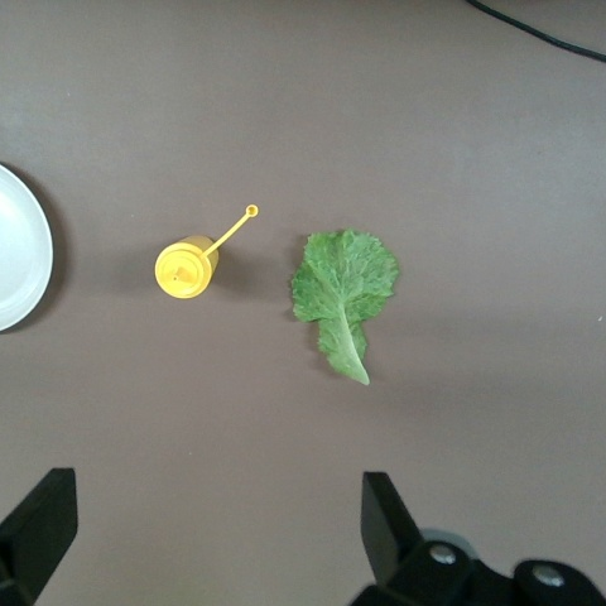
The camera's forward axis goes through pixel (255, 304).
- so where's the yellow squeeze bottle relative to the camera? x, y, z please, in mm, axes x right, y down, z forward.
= -57, -33, 401
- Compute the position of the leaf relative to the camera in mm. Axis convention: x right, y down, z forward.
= 100, -34, 538
